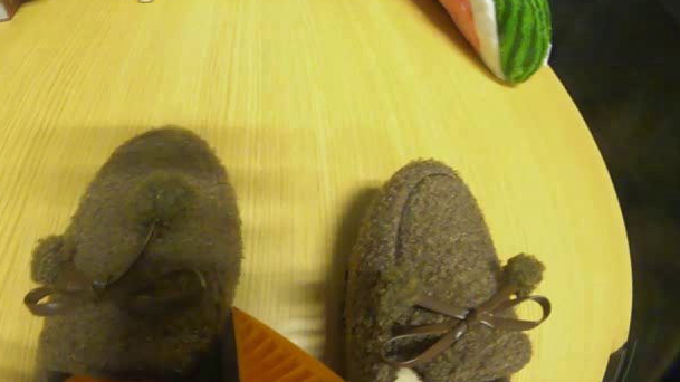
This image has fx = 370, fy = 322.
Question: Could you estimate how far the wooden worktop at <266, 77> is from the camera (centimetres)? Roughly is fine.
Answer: 27 centimetres

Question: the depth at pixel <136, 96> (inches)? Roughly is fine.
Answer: 9 inches

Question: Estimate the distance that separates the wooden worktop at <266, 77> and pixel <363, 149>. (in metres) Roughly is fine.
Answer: 0.10 metres

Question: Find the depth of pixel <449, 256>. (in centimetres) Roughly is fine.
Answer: 16 centimetres

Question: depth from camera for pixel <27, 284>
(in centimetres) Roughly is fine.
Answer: 14 centimetres

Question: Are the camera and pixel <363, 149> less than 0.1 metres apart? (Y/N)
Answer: N

